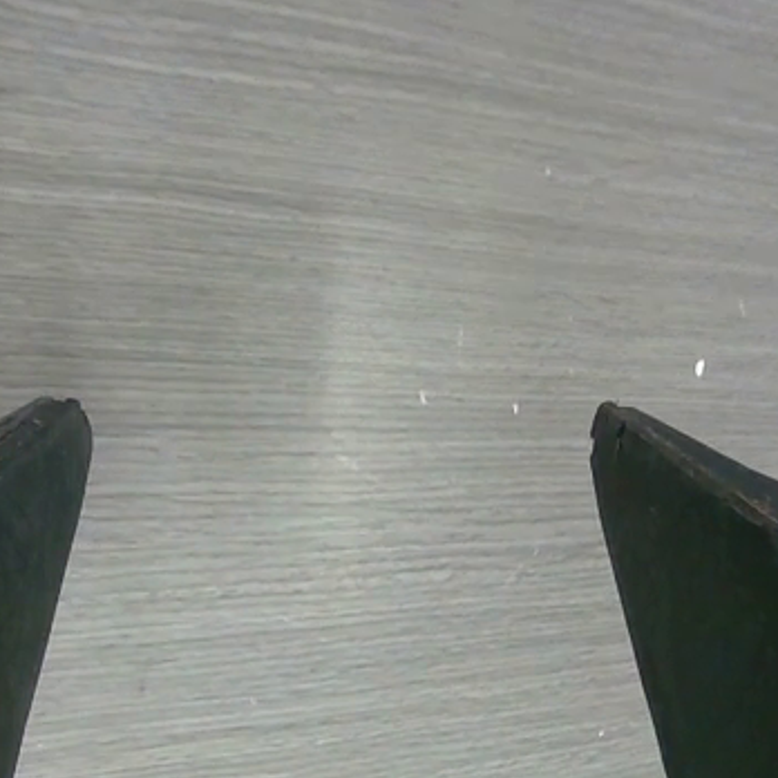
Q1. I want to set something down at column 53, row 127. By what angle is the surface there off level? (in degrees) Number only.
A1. 0

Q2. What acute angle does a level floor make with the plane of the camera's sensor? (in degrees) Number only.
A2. 27

